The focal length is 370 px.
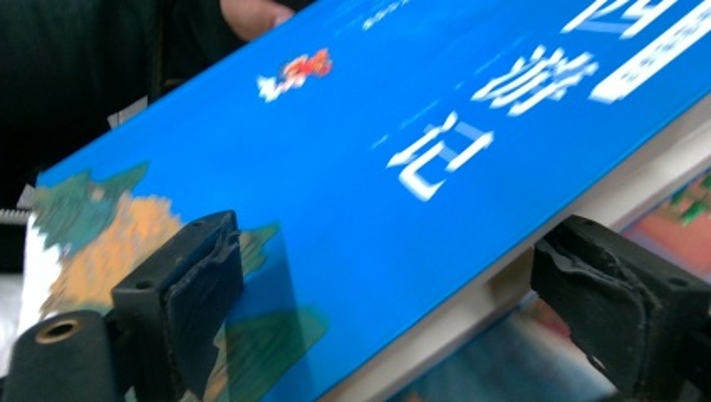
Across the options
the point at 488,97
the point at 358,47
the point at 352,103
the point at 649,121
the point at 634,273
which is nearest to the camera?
the point at 634,273

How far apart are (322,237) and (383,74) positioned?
0.281 feet

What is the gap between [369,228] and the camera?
0.301 feet

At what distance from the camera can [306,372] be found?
7.5 centimetres

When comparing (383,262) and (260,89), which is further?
(260,89)

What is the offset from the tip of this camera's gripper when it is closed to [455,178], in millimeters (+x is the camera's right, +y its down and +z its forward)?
(17, -12, -20)

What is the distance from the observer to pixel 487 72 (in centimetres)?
12.1

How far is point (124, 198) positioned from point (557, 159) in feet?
0.518

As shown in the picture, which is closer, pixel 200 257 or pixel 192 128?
pixel 200 257

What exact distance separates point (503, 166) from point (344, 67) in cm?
10.2

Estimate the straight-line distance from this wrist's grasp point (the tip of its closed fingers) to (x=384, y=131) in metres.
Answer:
0.030

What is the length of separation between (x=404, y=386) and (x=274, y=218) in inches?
2.23

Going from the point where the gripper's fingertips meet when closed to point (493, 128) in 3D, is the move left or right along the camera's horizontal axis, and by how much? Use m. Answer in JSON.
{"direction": "right", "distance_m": 0.029}

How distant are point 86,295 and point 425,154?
0.110m

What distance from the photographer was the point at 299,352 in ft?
0.257

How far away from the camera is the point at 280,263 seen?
0.308ft

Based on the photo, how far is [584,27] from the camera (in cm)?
11.8

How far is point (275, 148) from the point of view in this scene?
0.139 metres

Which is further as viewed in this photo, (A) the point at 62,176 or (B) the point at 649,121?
(A) the point at 62,176

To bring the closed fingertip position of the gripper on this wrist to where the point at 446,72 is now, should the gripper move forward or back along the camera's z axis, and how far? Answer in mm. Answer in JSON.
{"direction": "forward", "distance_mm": 19}

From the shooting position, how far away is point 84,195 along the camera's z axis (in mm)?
163

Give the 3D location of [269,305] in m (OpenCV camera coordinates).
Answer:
(-0.021, 0.025, 0.088)

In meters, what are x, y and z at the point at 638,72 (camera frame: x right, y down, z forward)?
(0.073, -0.033, 0.094)

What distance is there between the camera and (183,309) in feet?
0.214

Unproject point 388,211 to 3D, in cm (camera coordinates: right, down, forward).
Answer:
(0.8, 0.3, 9.3)

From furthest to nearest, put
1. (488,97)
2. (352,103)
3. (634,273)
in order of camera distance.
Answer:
(352,103) → (488,97) → (634,273)

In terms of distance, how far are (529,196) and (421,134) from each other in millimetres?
38
